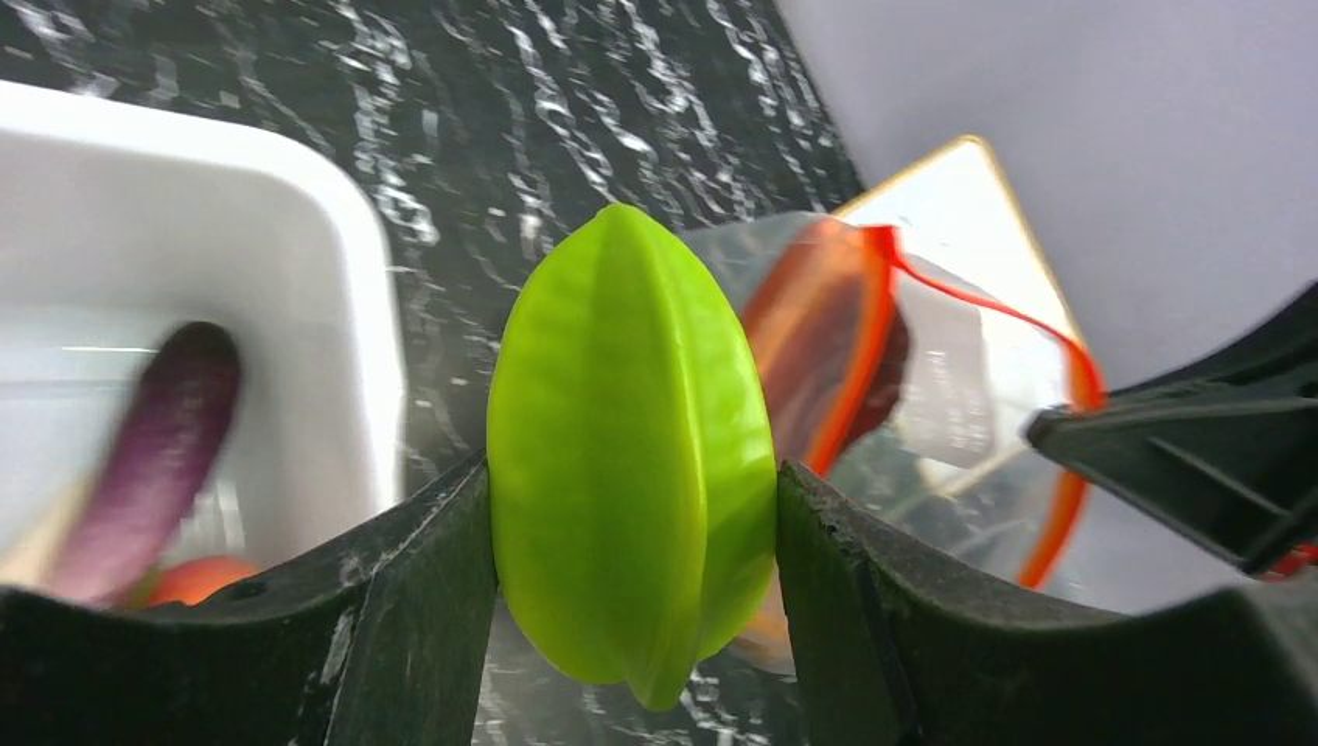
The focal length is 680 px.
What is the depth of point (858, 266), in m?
0.23
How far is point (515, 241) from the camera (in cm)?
46.4
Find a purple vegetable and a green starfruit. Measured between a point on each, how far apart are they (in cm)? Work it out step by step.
Purple vegetable: at (167, 443), depth ≈ 28.3 cm
Green starfruit: at (628, 442), depth ≈ 11.4 cm
Gap across the image ≈ 20.2 cm
Depth gap = 28.3 − 11.4 = 16.9 cm
Total distance = √(gap across the image² + depth gap²) = √(20.2² + 16.9²) = 26.3 cm
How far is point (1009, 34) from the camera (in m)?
0.67
